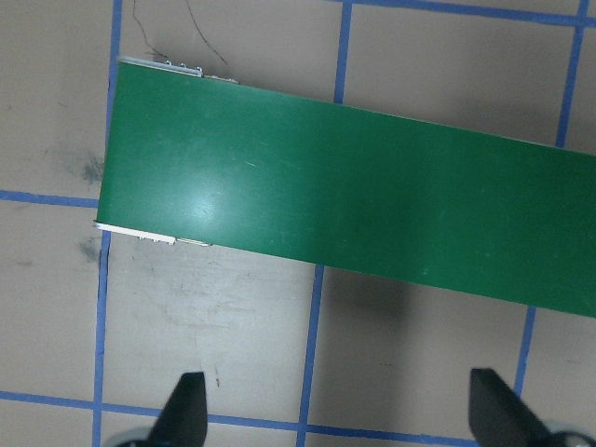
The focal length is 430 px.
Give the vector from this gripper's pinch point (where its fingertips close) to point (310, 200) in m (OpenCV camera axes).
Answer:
(-0.004, -0.079, 0.246)

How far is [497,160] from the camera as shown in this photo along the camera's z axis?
40.0cm

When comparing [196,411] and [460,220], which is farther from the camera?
[460,220]

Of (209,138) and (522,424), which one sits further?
(209,138)

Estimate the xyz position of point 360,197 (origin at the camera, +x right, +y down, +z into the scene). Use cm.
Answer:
(5.5, -2.3, 40.5)

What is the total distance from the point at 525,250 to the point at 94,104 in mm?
466

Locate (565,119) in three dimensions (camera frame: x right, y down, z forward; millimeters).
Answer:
(283, -111, 461)

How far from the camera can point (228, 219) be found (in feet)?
1.341

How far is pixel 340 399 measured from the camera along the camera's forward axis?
1.629 ft

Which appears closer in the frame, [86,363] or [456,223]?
[456,223]

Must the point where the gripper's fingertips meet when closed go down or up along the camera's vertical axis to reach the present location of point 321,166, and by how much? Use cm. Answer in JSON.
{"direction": "up", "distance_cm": 11.1}

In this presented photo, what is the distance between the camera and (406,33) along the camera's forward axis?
0.453m

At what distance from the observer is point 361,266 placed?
0.411m

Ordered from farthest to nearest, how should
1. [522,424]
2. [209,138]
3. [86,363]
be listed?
[86,363], [209,138], [522,424]

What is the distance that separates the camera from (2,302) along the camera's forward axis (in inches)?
19.30

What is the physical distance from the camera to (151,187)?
1.334ft

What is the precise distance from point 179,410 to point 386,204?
1.034 ft

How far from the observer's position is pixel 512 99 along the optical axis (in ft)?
1.506

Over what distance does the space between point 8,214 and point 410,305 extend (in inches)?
18.14

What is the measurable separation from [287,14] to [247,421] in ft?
1.495

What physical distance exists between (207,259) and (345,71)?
25.4 centimetres

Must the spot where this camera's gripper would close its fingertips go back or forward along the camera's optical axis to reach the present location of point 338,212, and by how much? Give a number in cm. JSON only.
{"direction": "forward", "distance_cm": 24.6}

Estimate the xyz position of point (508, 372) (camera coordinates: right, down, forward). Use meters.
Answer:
(0.236, 0.172, 0.491)

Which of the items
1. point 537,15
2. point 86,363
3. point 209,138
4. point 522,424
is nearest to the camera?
point 522,424

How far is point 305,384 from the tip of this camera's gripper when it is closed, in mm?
358

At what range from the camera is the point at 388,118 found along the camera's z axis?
0.398 meters

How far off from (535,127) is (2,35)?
58.2 centimetres
